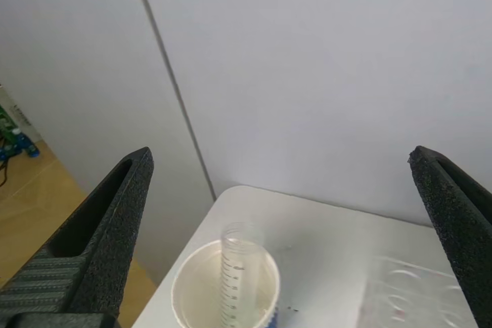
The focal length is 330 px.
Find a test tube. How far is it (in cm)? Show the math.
Location: (241, 237)
Edges: (221, 280), (259, 280)
Size in pixels = 259 - 221 = 38 px
Physical size ≈ 3.0 cm
Depth = focal length * physical size / size in pixels = 330 * 3.0 / 38 = 26.1 cm
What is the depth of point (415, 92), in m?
0.266
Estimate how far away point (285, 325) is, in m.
0.303
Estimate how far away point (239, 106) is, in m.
0.362
